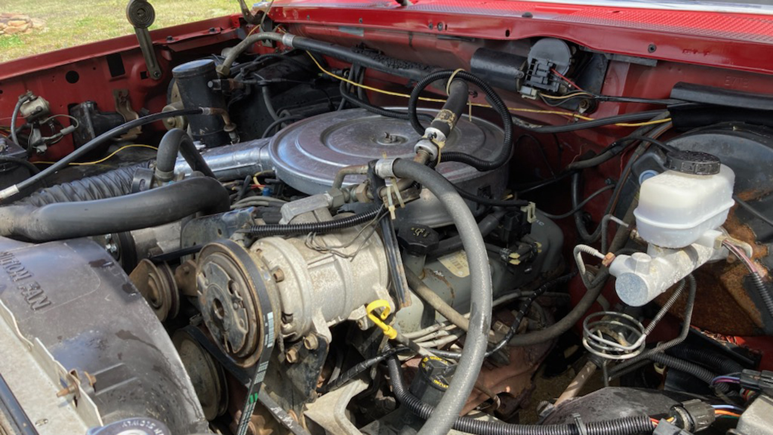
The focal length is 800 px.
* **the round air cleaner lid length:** 37 cm
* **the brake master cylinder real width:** 11 cm
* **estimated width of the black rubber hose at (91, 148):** 2 cm
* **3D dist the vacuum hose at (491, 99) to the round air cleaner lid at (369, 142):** 22 cm
